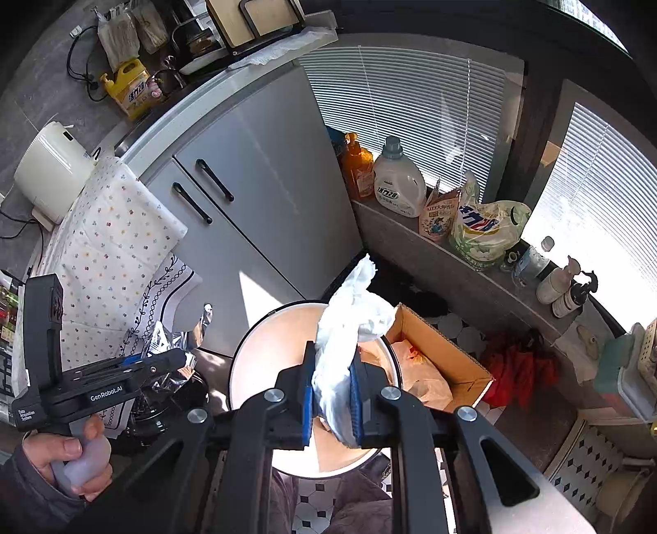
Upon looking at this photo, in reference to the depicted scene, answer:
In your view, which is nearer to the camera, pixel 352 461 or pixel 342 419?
pixel 342 419

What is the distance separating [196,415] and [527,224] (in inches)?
25.87

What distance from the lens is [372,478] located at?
25.65 inches

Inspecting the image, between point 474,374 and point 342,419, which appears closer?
point 342,419

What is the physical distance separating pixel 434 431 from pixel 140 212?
46.4 cm

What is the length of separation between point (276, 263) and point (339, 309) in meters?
0.62

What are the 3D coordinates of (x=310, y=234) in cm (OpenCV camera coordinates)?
(-5.5, -14.2, 75.8)

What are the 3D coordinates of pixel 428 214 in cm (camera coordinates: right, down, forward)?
(26.9, -18.0, 62.1)

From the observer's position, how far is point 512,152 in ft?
1.23

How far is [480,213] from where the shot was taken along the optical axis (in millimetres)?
479

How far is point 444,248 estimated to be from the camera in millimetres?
659

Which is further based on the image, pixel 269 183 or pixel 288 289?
pixel 288 289

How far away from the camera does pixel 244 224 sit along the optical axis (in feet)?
1.82

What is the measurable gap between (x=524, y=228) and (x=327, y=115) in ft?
2.20

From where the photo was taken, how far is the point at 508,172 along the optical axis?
0.42 meters

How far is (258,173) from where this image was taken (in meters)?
0.50

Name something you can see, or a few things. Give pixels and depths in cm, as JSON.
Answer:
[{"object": "open cardboard box", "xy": [448, 353], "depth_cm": 55.8}, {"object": "bin", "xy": [263, 353], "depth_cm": 37.8}]

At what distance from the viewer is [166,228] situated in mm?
369
